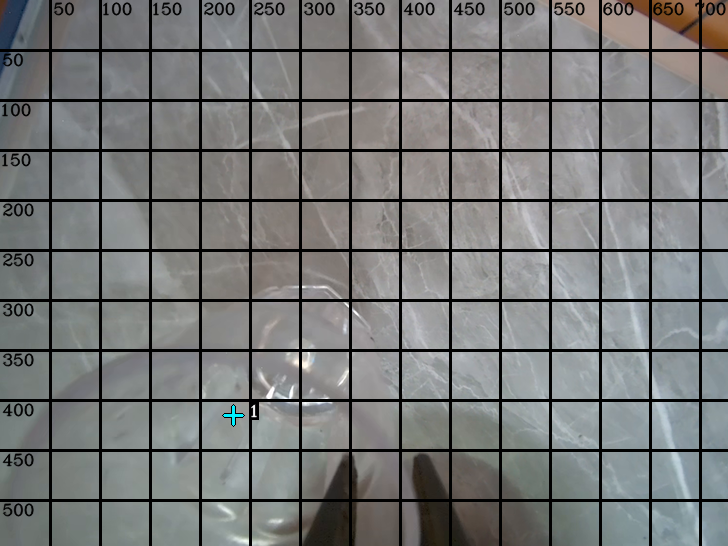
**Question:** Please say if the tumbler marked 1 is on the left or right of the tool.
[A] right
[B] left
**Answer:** [B]

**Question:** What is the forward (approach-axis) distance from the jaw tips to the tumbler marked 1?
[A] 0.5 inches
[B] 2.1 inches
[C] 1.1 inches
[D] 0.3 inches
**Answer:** [B]

